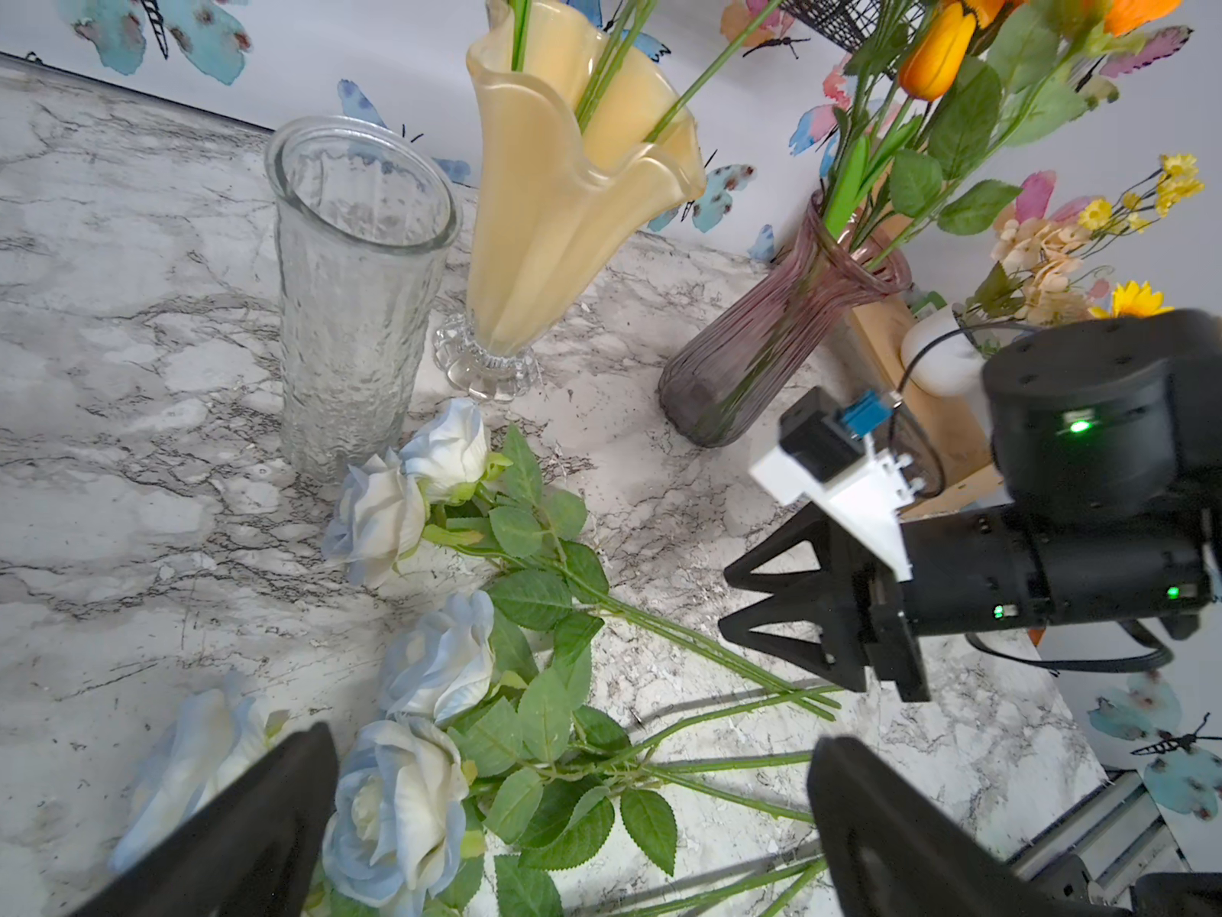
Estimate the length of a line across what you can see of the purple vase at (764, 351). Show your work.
Physical span ≈ 19.6 cm
Opposite edges: (689, 439), (851, 252)
Span in the image = √((851 - 689)² + (439 - 252)²) = 247 px
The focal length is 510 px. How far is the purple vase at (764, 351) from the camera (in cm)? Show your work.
Distance = focal length × physical span / span in the image = 510 × 19.6 / 247 = 40.5 cm
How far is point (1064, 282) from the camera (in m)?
0.531
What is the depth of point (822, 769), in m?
0.092
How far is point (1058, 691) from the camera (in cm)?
59.1
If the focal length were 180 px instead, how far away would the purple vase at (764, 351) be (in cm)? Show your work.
Distance = focal length × physical span / span in the image = 180 × 19.6 / 247 = 14.3 cm
